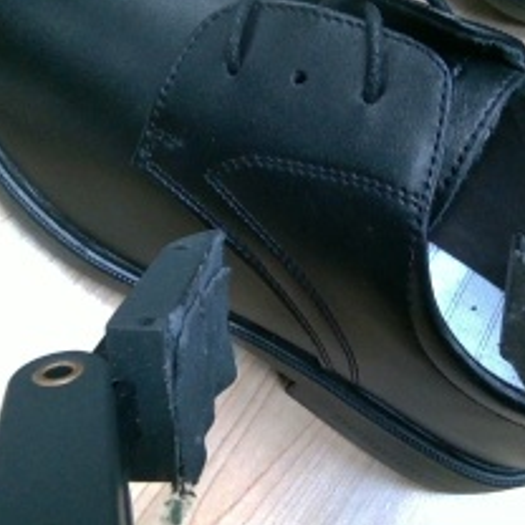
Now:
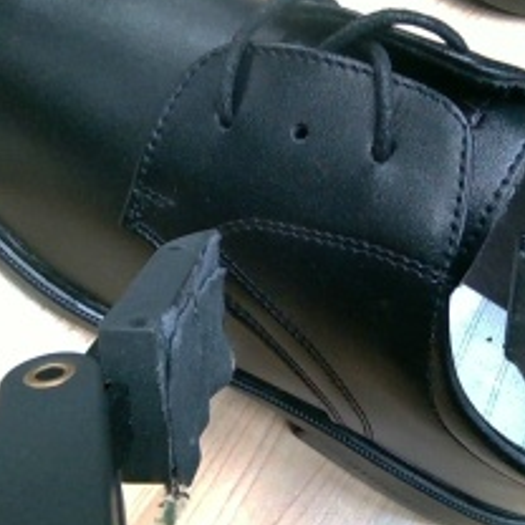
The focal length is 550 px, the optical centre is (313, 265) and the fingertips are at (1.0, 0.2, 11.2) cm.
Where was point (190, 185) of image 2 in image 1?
[198, 127]
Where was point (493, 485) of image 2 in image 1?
[477, 427]
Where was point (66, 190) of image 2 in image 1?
[84, 135]
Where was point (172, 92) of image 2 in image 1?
[185, 44]
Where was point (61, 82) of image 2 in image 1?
[84, 36]
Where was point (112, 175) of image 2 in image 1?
[127, 118]
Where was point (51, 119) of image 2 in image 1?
[74, 70]
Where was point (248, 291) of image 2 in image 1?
[246, 224]
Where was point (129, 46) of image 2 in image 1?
[149, 6]
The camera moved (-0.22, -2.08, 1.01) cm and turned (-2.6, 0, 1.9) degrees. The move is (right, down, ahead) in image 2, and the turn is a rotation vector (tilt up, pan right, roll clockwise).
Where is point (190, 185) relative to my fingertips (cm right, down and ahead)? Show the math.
In image 1: (198, 127)
Lens distortion: small
With the camera's turn undone = (198, 127) rotated by (2.6, 0, -1.9) degrees = (192, 104)
Shift in y = 104 − 185 = -81 px
Pixels from centre = 104 − 265 = -161 px
Depth = (focal length × move down − pixels from centre × move ahead) / shift = (550 × (-2.08) − (-161) × 1.01) / (-81) = (-1144 − (-162.61)) / (-81) = -981.39 / (-81) = 12.1 cm
Right of the camera = (x − centre x) × depth / focal length = (190 − 313) × 12.1 / 550 = -2.7 cm
Down from the camera = (y − centre y) × depth / focal length = (185 − 265) × 12.1 / 550 = -1.8 cm
Offset = (right, down, depth) − fingertips = (-2.7, -1.8, 12.1) − (1.0, 0.2, 11.2) = (-3.7, -2.0, 0.9) cm
If I closed now, would that point be between the fingertips? maybe
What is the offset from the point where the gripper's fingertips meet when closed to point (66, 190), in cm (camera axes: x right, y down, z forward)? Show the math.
In image 1: (84, 135)
Lens distortion: small
With the camera's turn undone = (84, 135) rotated by (2.6, 0, -1.9) degrees = (77, 116)
Shift in y = 116 − 190 = -74 px
Pixels from centre = 116 − 265 = -149 px
Depth = (focal length × move down − pixels from centre × move ahead) / shift = (550 × (-2.08) − (-149) × 1.01) / (-74) = (-1144 − (-150.49)) / (-74) = -993.51 / (-74) = 13.4 cm
Right of the camera = (x − centre x) × depth / focal length = (66 − 313) × 13.4 / 550 = -6.0 cm
Down from the camera = (y − centre y) × depth / focal length = (190 − 265) × 13.4 / 550 = -1.8 cm
Offset = (right, down, depth) − fingertips = (-6.0, -1.8, 13.4) − (1.0, 0.2, 11.2) = (-7.0, -2.0, 2.2) cm
If I closed now, would that point be between the fingertips? no
